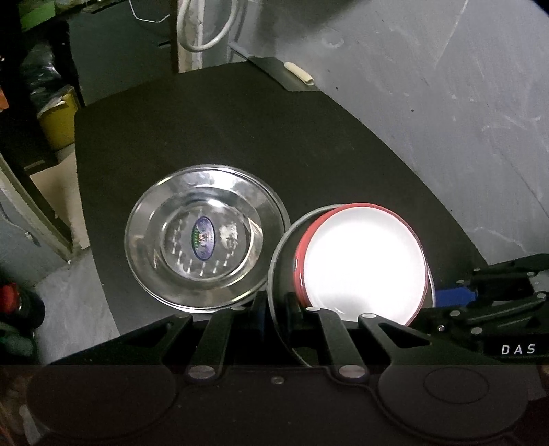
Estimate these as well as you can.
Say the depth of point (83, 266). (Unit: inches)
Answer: Somewhere near 36.3 in.
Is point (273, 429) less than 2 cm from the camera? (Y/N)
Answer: N
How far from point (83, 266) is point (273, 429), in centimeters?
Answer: The distance is about 125.6 cm.
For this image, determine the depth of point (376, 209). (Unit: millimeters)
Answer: Estimated at 163 mm.
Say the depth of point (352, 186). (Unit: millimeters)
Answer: It's 351 mm away.
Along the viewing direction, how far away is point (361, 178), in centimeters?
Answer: It's roughly 36.3 cm from the lens.
